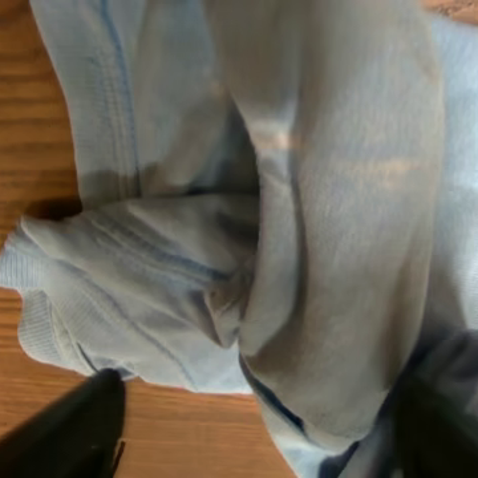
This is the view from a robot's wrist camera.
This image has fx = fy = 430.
For the fingertips to be even with the fabric at <357, 221>, the arm must advance 8 mm.
To line up with the fabric at <357, 221>, the gripper must shift right.
On the wrist cam picture, the fabric at <357, 221> is away from where the fingers aim, vertically, by 38 mm up.
